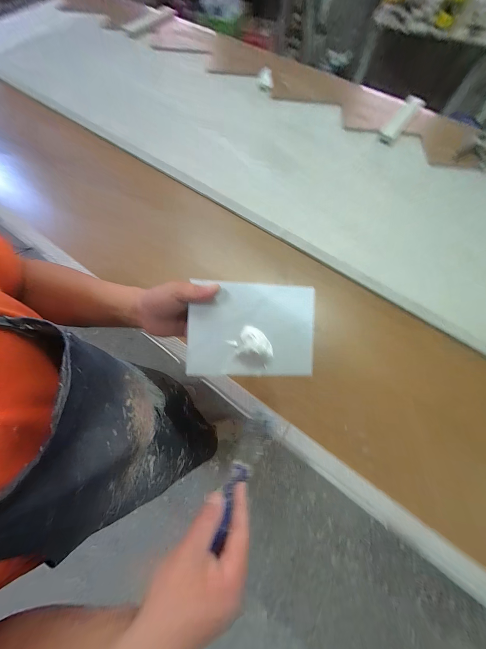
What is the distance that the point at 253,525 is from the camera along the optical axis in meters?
1.135

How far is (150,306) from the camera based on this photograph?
12.04 inches

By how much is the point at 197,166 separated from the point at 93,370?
3.701ft

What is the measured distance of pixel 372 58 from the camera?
1.616 meters

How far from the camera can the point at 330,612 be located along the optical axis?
993mm

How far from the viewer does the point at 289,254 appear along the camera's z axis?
609mm

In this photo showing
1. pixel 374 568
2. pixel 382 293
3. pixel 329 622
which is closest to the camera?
pixel 382 293

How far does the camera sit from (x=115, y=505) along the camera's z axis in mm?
362

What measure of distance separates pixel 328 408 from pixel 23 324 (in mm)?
505

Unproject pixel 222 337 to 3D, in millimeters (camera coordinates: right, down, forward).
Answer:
(-29, 18, 316)

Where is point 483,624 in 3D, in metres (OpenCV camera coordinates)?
(1.220, 1.521, 1.117)

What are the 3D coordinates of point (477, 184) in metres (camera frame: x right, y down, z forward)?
(0.724, -0.431, 0.679)

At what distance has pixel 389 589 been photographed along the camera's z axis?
1.044 meters

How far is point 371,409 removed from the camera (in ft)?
1.538

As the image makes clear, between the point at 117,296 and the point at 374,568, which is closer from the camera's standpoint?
the point at 117,296

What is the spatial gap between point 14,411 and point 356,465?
51.7cm

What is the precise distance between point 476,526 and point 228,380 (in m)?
0.517

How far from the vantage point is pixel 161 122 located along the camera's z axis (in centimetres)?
108.5

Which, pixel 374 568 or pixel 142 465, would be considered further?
pixel 374 568

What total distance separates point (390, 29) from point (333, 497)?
9.086 ft

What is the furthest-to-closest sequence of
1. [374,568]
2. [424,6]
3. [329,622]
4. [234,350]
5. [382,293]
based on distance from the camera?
[424,6], [374,568], [329,622], [382,293], [234,350]

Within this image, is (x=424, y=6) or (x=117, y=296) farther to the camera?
(x=424, y=6)

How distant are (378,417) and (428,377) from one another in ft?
0.497
